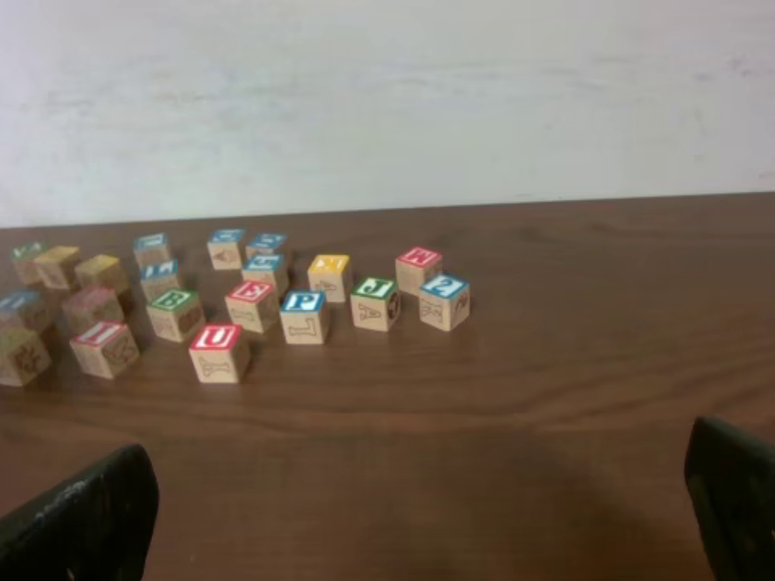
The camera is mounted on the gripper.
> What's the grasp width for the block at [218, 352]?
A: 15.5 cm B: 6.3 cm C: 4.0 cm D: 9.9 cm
C
